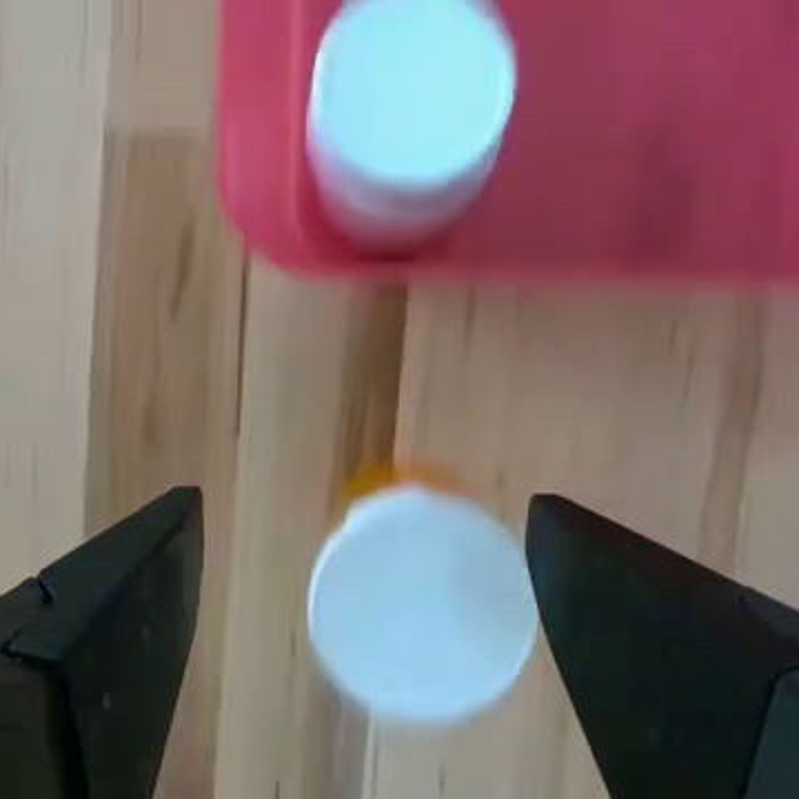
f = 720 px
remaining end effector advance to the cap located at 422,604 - 2.5 centimeters
